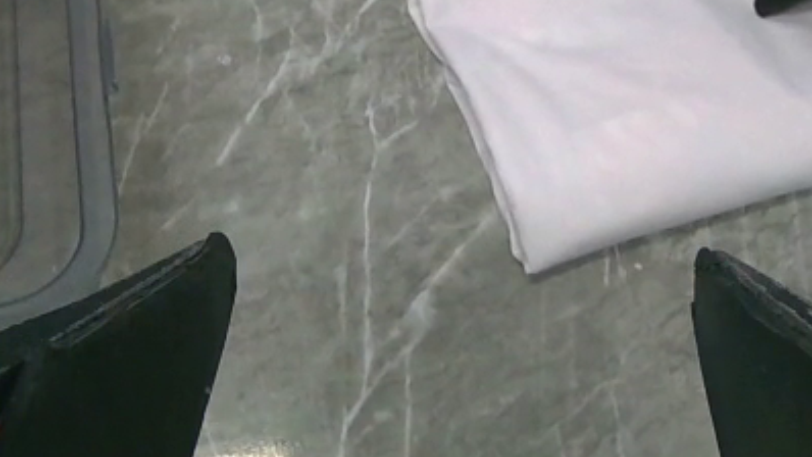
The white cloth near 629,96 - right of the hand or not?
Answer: Yep
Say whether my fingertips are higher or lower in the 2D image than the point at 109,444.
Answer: Higher
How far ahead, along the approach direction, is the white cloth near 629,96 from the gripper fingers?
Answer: Approximately 24.3 centimetres
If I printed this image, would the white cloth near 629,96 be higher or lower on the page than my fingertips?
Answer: Higher
